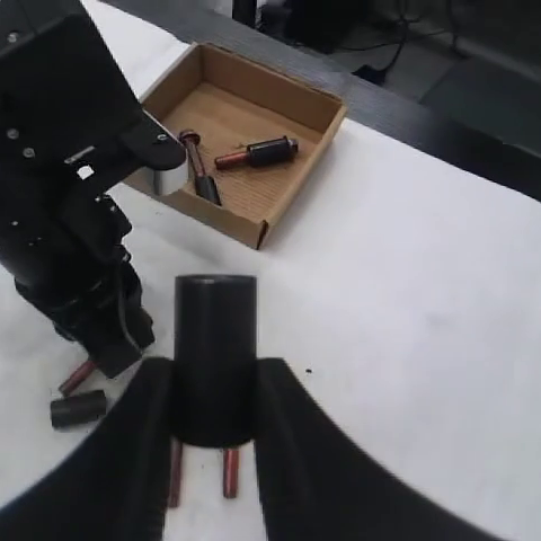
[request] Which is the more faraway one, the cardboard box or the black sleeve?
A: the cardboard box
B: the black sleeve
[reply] A
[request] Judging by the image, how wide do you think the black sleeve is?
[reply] 17 mm
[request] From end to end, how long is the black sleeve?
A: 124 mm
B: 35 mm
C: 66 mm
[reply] B
